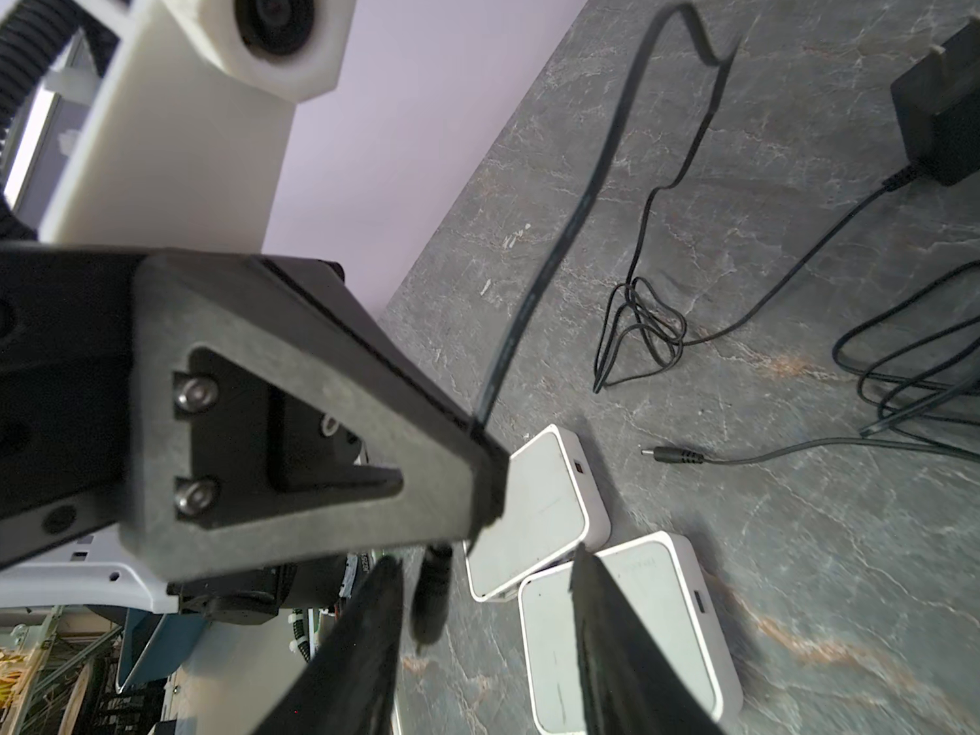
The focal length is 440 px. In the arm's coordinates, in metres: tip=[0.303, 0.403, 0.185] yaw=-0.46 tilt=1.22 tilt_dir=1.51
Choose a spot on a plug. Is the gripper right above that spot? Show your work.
Plug: at (966, 99)
Going straight down, the gripper lands at: (767, 604)
Error right in the image ≈ 0.136 m
Error up in the image ≈ 0.148 m
Image right, in the arm's axes = (cos(yaw), sin(yaw)) = (cos(-0.46), sin(-0.46)) = (0.896, -0.444)
Image up, in the arm's axes = (-sin(yaw), cos(yaw)) = (0.444, 0.896)
Move = error right · image right + error up · image up = 0.136 · (0.896, -0.444) + 0.148 · (0.444, 0.896) = (0.188, 0.072) m
Target = tip + move = (0.303, 0.403) + (0.188, 0.072) = (0.491, 0.475) m
Distance to move = √(0.188² + 0.072²) = 0.201 m
Lined up (within 0.02 m)? 0.201 ≥ 0.02, so no
